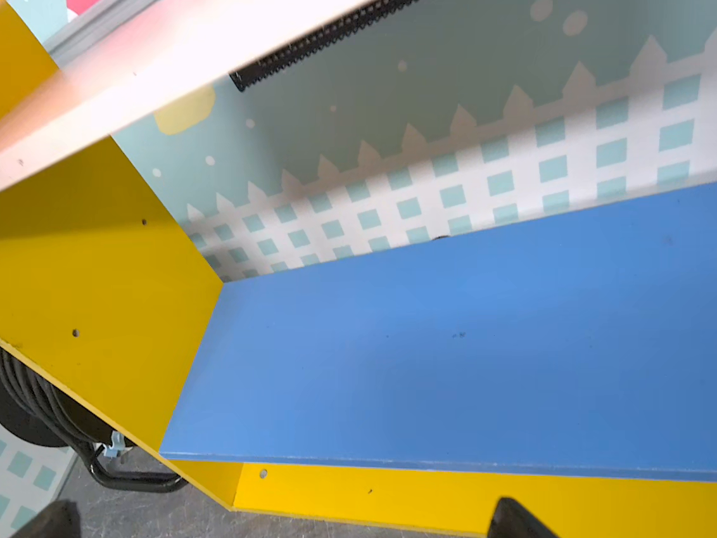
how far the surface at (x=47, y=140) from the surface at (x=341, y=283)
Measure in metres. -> 0.308 meters
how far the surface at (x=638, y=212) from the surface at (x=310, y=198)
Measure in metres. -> 0.410 meters
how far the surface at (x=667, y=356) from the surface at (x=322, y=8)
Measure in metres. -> 0.287 meters
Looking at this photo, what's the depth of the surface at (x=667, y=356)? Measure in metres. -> 0.294 meters
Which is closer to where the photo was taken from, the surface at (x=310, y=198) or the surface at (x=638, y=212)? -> the surface at (x=638, y=212)
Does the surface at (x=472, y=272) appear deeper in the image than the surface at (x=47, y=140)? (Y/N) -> Y
